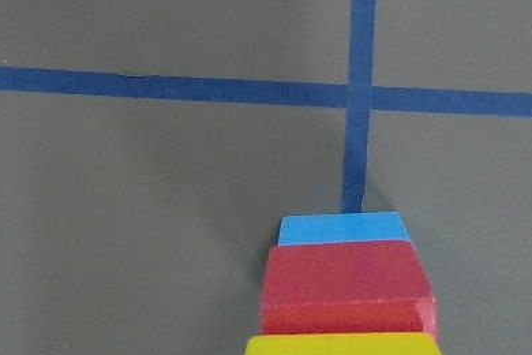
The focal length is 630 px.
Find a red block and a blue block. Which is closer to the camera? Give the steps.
Red block: at (345, 286), depth ~ 19.0 cm
Blue block: at (351, 227), depth ~ 25.5 cm
Comparison: 19.0 < 25.5
Answer: red block
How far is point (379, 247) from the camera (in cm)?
21.7
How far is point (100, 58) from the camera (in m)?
0.265
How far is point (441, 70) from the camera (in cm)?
26.3
